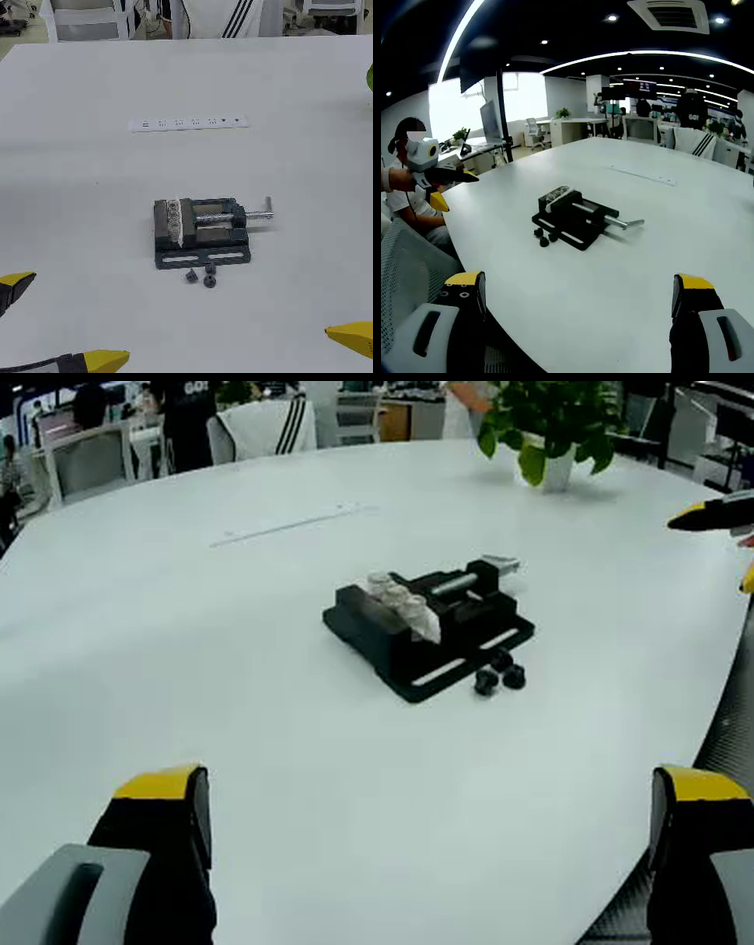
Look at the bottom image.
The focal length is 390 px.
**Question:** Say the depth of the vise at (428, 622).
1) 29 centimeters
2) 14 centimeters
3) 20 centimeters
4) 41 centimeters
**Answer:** 1

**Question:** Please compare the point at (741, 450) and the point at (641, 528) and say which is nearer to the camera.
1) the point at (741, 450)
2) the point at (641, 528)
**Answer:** 2

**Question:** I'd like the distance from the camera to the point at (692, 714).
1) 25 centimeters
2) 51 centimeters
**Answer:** 1

